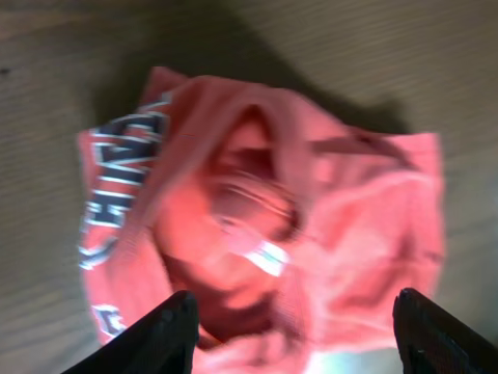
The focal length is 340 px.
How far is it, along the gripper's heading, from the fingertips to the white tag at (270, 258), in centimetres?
7.7cm
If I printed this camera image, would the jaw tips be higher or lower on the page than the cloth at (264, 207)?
Lower
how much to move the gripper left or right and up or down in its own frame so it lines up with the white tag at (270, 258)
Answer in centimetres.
1.4cm left; 4.3cm down
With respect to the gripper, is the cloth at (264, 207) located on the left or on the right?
Left
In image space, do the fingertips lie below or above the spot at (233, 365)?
Above
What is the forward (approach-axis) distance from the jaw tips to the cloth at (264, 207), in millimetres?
79mm
